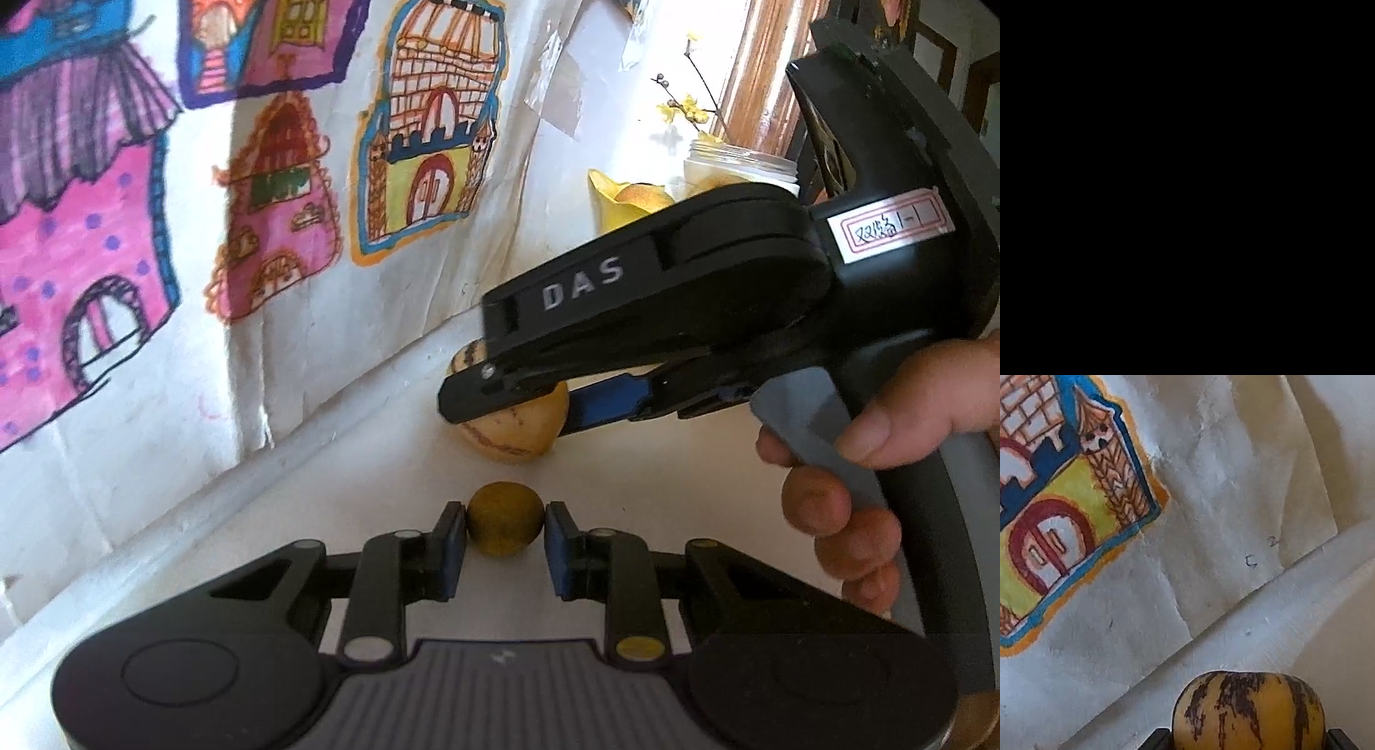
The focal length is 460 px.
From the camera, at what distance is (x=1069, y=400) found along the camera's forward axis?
0.124 metres

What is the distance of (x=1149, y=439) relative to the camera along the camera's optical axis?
138mm

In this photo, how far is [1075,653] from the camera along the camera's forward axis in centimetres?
16.2

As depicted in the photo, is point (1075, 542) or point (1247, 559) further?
point (1247, 559)

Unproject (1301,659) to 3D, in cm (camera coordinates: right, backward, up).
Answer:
(4.7, -18.7, -4.0)

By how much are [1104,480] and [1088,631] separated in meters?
0.054

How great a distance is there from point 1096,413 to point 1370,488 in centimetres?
12.1

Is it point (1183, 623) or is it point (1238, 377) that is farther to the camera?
point (1183, 623)

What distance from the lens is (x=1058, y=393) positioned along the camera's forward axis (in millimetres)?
122

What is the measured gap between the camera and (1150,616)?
0.556 feet

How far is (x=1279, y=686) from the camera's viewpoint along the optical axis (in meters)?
0.122

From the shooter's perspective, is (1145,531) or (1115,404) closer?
(1115,404)

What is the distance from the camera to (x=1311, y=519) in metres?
0.182

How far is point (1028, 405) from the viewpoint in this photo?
120 millimetres

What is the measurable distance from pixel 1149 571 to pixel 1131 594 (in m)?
0.010

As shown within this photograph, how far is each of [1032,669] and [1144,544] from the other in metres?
0.060

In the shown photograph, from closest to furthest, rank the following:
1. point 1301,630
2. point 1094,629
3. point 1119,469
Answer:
point 1119,469, point 1094,629, point 1301,630

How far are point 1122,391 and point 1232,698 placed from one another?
9.2 cm

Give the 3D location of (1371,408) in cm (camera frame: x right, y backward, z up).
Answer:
(7.1, -16.8, 6.4)

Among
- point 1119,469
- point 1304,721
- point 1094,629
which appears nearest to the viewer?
point 1304,721

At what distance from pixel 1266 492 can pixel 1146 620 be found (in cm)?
6.3

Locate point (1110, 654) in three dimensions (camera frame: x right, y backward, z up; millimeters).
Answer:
(-29, -169, -33)

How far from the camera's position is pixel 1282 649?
0.194 metres
